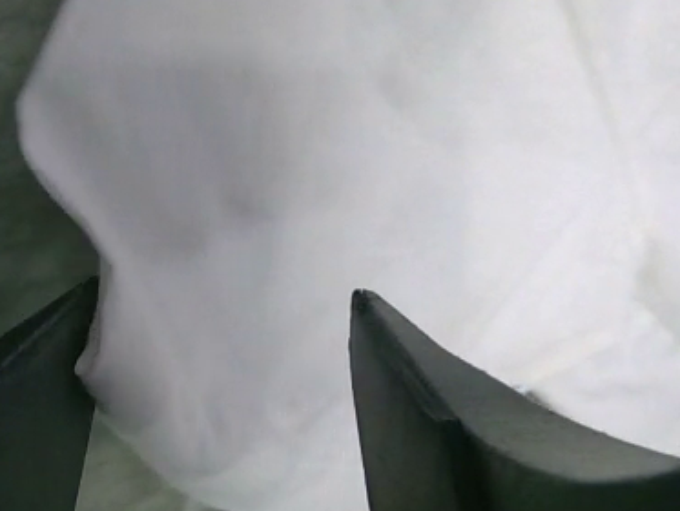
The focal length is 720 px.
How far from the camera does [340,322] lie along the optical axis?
22.2cm

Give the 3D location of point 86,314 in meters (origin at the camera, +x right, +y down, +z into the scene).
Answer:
(-0.047, 0.011, 0.129)

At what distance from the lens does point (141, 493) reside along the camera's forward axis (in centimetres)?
20.7

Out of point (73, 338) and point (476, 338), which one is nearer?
point (73, 338)

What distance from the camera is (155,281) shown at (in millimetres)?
179

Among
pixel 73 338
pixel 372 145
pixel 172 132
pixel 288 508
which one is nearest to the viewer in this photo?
pixel 73 338

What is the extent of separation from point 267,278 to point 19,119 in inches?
3.21

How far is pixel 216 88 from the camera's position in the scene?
16.6cm

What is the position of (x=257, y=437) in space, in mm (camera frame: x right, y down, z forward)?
(-25, 55, 219)

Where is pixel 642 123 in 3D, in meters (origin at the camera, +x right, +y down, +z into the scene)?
(0.105, -0.047, 0.260)

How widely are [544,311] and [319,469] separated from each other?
106 mm

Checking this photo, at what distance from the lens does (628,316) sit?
0.318 m

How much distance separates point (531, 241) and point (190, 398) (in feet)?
0.435

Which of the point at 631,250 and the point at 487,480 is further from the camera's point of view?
the point at 631,250

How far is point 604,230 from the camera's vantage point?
278 mm

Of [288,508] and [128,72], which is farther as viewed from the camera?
[288,508]

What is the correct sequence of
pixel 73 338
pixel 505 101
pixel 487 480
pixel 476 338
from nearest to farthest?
1. pixel 487 480
2. pixel 73 338
3. pixel 505 101
4. pixel 476 338

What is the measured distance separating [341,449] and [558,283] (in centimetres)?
10.5

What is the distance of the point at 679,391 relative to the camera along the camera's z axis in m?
0.383

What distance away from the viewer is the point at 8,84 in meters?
0.138

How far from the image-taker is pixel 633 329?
12.89 inches

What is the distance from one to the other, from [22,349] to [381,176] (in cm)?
12.7

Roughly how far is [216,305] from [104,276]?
0.035 meters
